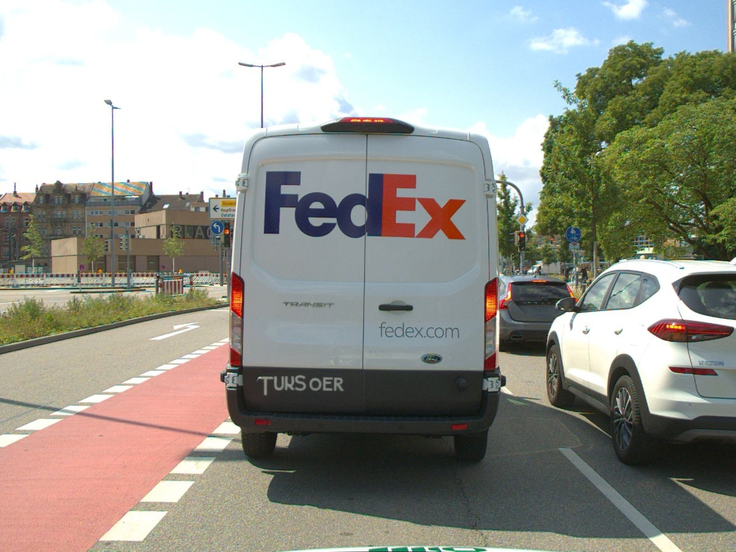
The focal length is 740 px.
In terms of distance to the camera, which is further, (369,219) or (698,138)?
(698,138)

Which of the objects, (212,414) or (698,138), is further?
(698,138)

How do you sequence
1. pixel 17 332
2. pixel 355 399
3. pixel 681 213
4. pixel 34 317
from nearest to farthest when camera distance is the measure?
pixel 355 399 < pixel 17 332 < pixel 34 317 < pixel 681 213

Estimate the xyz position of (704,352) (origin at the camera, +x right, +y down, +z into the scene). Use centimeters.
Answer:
(248, 53, 541)

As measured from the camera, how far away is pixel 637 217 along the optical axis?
33903mm

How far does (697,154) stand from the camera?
30441 millimetres

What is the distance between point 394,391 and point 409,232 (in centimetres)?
106

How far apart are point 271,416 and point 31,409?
4185mm

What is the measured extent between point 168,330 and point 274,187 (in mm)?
13444

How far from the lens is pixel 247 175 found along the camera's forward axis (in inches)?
208

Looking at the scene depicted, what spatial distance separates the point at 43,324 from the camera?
15.8 m

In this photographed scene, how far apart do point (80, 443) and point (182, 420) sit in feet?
4.00

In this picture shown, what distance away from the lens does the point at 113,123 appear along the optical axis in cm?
5277

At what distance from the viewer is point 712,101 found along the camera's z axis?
104 feet

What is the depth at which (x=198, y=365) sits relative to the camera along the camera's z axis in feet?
38.7

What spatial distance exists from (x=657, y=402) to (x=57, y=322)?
14210 millimetres

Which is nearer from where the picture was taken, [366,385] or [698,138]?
[366,385]

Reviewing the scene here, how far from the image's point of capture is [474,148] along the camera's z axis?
5.29m

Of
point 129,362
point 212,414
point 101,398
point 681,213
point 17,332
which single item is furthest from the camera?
point 681,213

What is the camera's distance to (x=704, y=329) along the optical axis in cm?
543

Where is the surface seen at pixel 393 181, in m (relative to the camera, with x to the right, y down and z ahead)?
(0.18, -0.63, 5.23)

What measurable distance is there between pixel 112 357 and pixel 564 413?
794 cm

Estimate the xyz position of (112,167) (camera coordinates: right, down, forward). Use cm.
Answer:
(-1795, -726, 5274)
